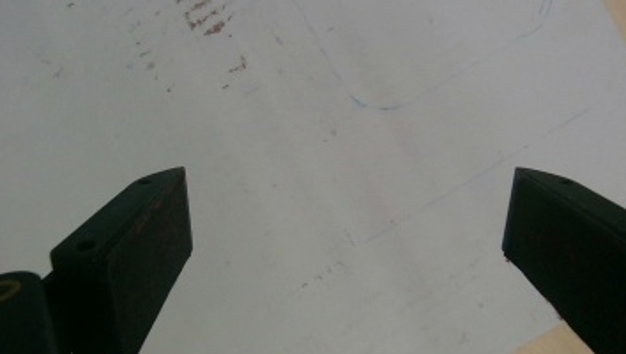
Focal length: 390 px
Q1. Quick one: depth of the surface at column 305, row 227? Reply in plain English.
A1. 28 cm or so.

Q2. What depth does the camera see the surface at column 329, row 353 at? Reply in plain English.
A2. I'd estimate 28 cm.

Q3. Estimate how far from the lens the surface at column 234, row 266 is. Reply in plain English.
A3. 28 cm or so.

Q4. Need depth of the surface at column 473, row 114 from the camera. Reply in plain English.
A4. Close to 28 cm.

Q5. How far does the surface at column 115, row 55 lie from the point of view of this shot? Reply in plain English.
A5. Depth: 28 cm.

